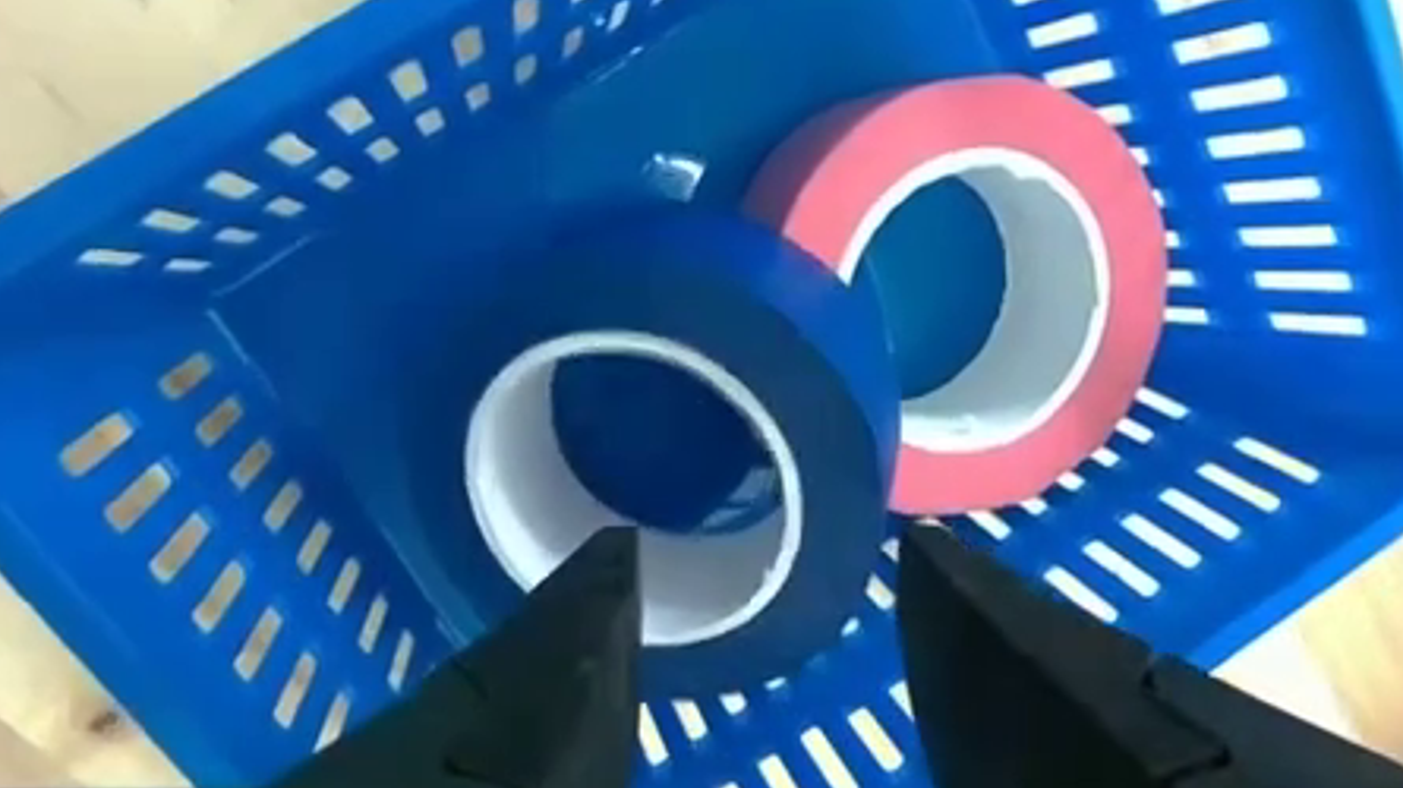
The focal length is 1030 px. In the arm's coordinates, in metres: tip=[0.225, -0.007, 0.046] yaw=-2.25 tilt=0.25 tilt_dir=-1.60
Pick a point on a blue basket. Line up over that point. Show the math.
Blue basket: pixel (70, 364)
Going straight down, the gripper lands at: (701, 466)
Offset right in the picture ≈ -0.077 m
Offset up in the picture ≈ 0.022 m
Picture right, in the arm's axes = (cos(yaw), sin(yaw)) = (cos(-2.25), sin(-2.25)) = (-0.628, -0.778)
Picture up, in the arm's axes = (-sin(yaw), cos(yaw)) = (0.778, -0.628)
Move = offset right × picture right + offset up × picture up = -0.077 × (-0.628, -0.778) + 0.022 × (0.778, -0.628) = (0.065, 0.046) m
Goal = tip + move = (0.225, -0.007) + (0.065, 0.046) = (0.290, 0.039) m
Distance to move = √(0.065² + 0.046²) = 0.080 m
Lined up before moving (within 0.02 m)? 0.080 ≥ 0.02, so no
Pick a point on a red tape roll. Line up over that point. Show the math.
Red tape roll: pixel (1079, 206)
Going straight down, the gripper lands at: (701, 466)
Offset right in the picture ≈ 0.050 m
Offset up in the picture ≈ 0.039 m
Picture right, in the arm's axes = (cos(yaw), sin(yaw)) = (cos(-2.25), sin(-2.25)) = (-0.628, -0.778)
Picture up, in the arm's axes = (-sin(yaw), cos(yaw)) = (0.778, -0.628)
Move = offset right × picture right + offset up × picture up = 0.050 × (-0.628, -0.778) + 0.039 × (0.778, -0.628) = (-0.001, -0.063) m
Goal = tip + move = (0.225, -0.007) + (-0.001, -0.063) = (0.224, -0.070) m
Distance to move = √((-0.001)² + (-0.063)²) = 0.063 m
Lined up before moving (within 0.02 m)? 0.063 ≥ 0.02, so no
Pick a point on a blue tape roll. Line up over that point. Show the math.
Blue tape roll: pixel (780, 364)
Going straight down, the gripper lands at: (701, 466)
Offset right in the picture ≈ 0.001 m
Offset up in the picture ≈ 0.023 m
Picture right, in the arm's axes = (cos(yaw), sin(yaw)) = (cos(-2.25), sin(-2.25)) = (-0.628, -0.778)
Picture up, in the arm's axes = (-sin(yaw), cos(yaw)) = (0.778, -0.628)
Move = offset right × picture right + offset up × picture up = 0.001 × (-0.628, -0.778) + 0.023 × (0.778, -0.628) = (0.017, -0.015) m
Goal = tip + move = (0.225, -0.007) + (0.017, -0.015) = (0.242, -0.022) m
Distance to move = √(0.017² + (-0.015)²) = 0.023 m
Lined up before moving (within 0.02 m)? 0.023 ≥ 0.02, so no
